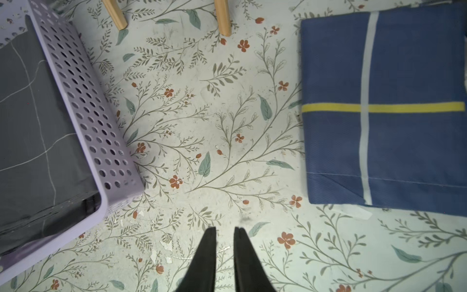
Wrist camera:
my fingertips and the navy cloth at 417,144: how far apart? Roughly 22.7 centimeters.
